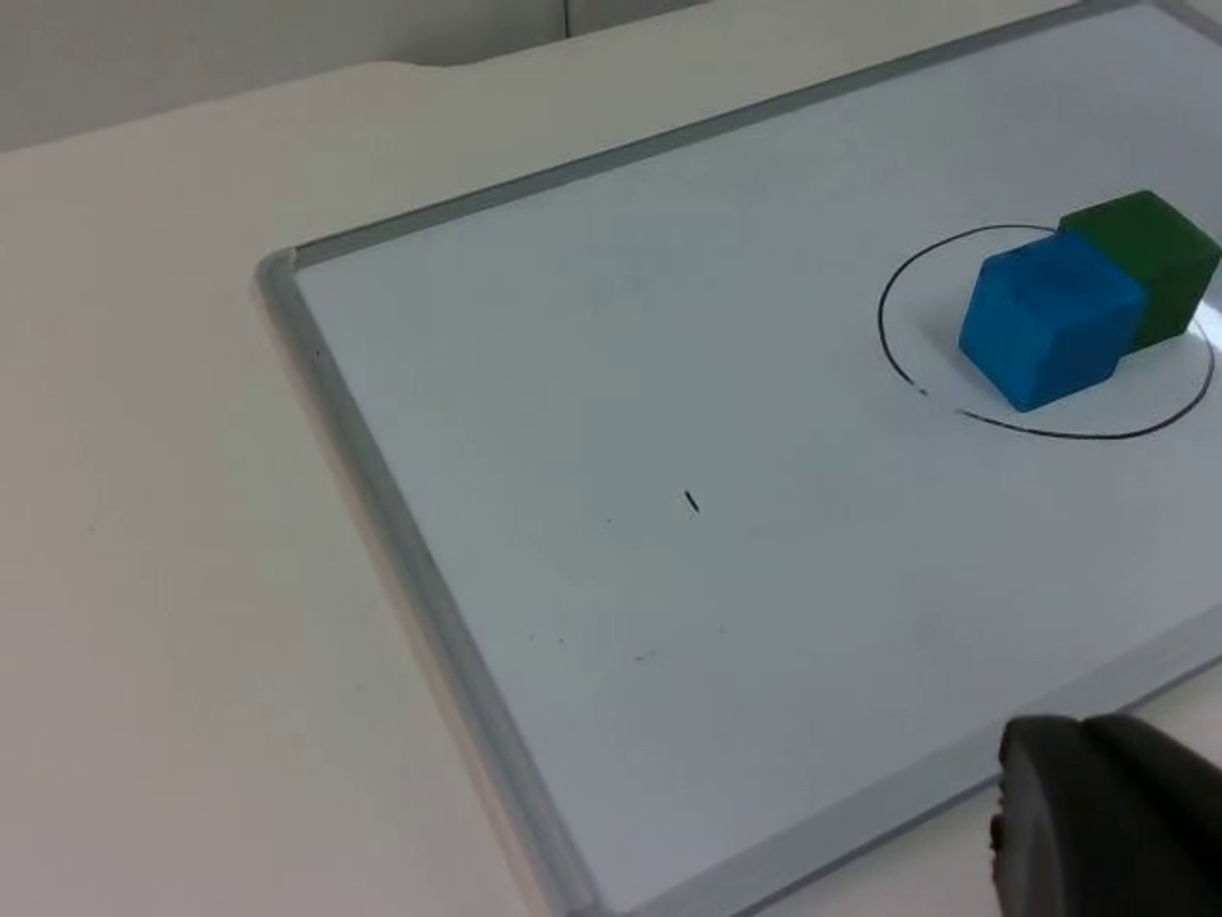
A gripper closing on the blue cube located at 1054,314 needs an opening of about 3.0 inches.
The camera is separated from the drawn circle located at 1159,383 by 20.6 inches.
